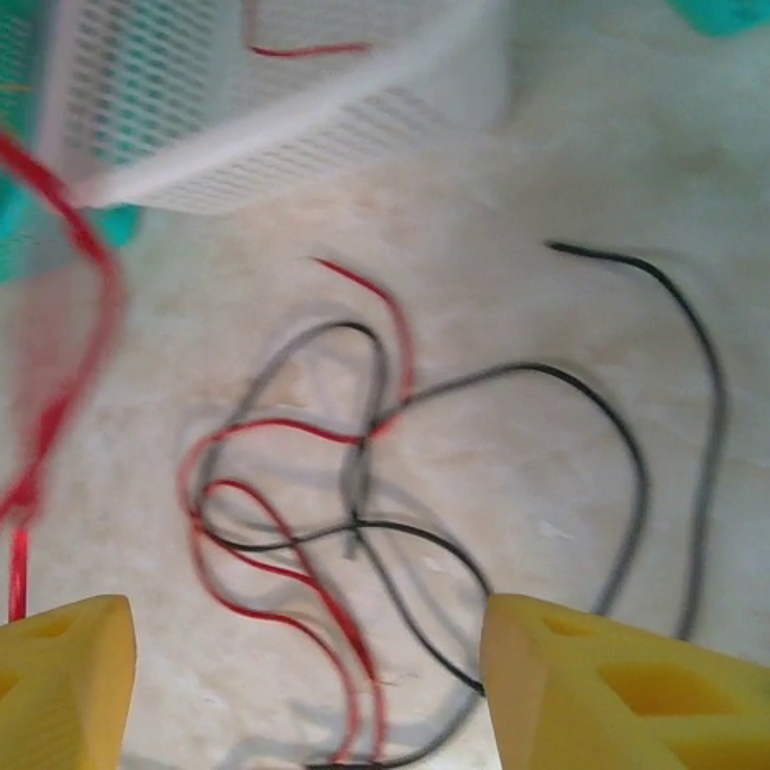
Q: Suppose a robot must pull the white basket at <163, 114>, not push it, so it ends up further off-centre in the image. Which side of the white basket at <163, 114> should the gripper hold, right or left?
A: left
Q: To hold on to the part of the white basket at <163, 114> with a single half-width crop, which side should I cut away, right or left?
A: right
